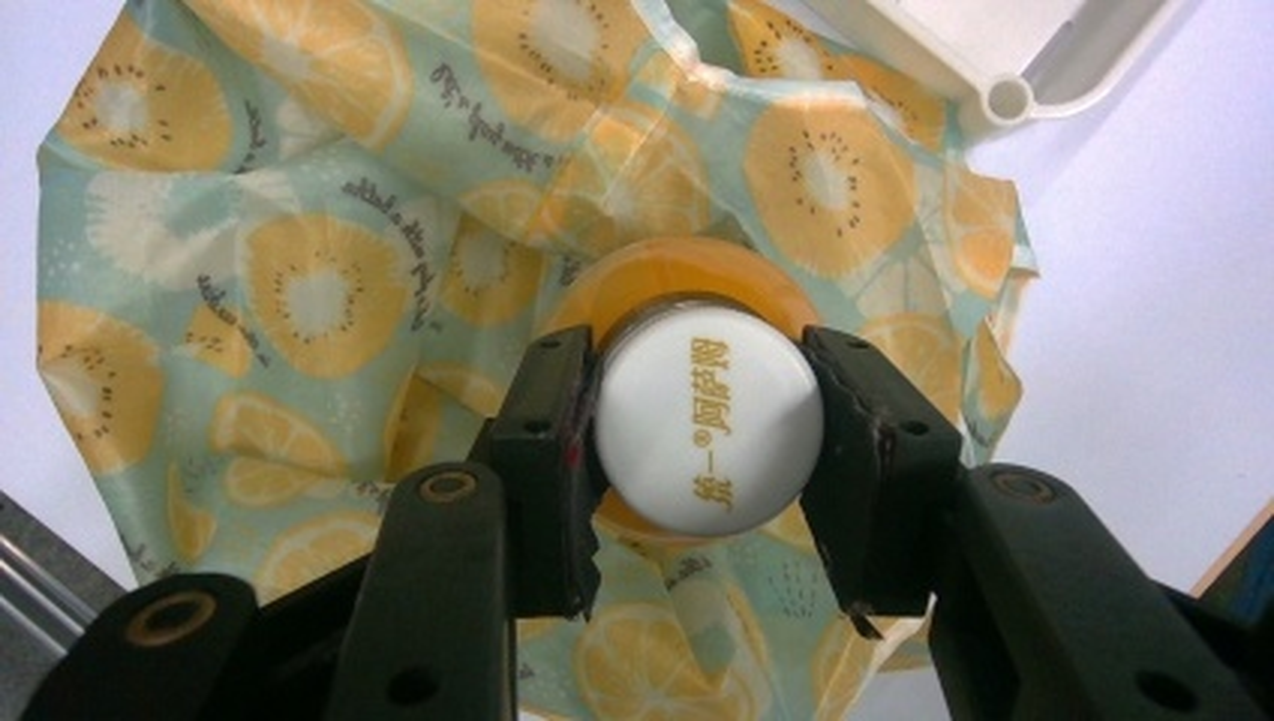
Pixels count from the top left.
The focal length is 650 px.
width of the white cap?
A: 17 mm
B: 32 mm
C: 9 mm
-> B
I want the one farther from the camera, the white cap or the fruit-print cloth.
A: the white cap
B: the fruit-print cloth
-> B
